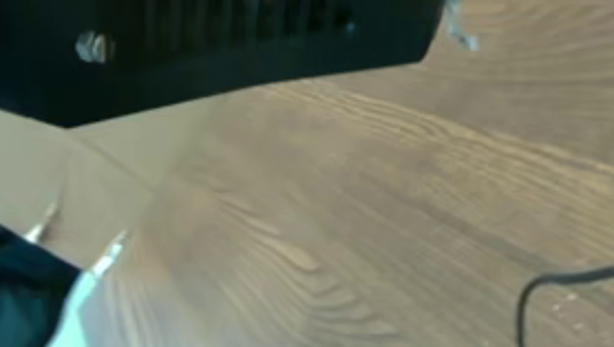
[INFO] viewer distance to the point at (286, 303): 63 centimetres
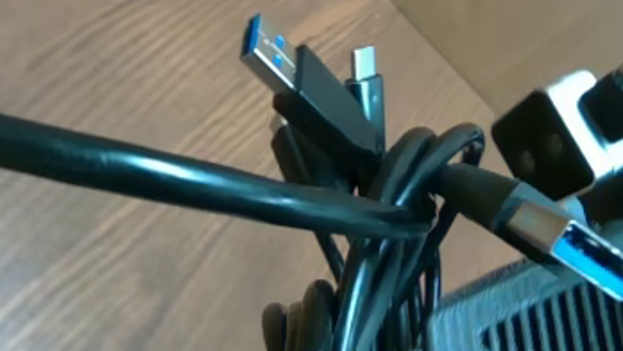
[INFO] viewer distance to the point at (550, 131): 21 centimetres
